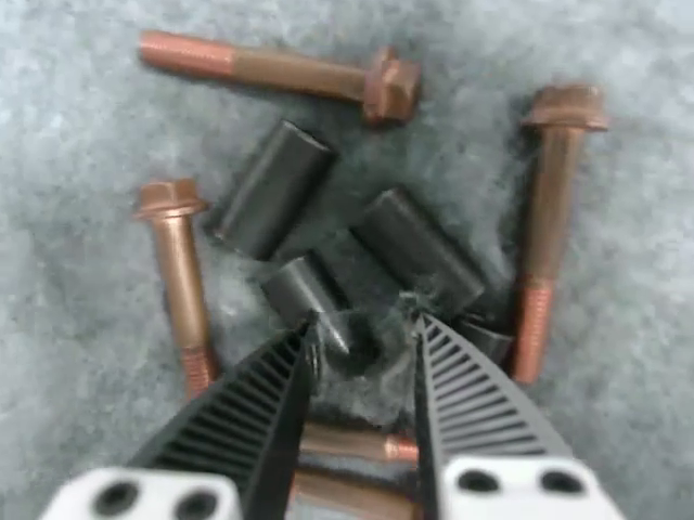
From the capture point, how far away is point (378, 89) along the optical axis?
11.0cm

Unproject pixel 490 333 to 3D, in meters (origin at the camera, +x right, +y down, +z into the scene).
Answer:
(0.034, 0.018, 0.118)

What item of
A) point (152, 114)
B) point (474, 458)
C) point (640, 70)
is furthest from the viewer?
point (152, 114)

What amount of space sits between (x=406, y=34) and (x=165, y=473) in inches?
4.02

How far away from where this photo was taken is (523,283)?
117mm

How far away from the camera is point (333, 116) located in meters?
0.119

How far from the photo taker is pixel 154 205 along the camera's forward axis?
122 mm

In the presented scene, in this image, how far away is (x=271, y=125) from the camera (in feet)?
0.400

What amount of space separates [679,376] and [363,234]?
3.24 inches

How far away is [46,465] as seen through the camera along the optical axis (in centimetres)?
14.9

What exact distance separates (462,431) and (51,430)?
12.6 cm

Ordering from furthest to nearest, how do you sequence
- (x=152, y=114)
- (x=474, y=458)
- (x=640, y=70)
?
(x=152, y=114) > (x=640, y=70) > (x=474, y=458)

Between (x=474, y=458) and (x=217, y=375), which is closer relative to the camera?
(x=474, y=458)

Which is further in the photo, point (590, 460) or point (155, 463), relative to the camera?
point (590, 460)

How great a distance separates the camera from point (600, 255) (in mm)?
114

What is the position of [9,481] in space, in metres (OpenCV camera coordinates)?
(-0.106, 0.070, 0.152)

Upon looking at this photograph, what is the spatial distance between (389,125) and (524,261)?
0.046 meters

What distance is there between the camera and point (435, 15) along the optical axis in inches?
4.40

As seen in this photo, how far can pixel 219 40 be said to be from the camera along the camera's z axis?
0.397 ft

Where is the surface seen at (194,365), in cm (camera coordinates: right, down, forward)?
(-4.2, 2.9, 13.3)

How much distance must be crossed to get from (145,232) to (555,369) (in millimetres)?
112

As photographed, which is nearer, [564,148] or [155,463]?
[155,463]
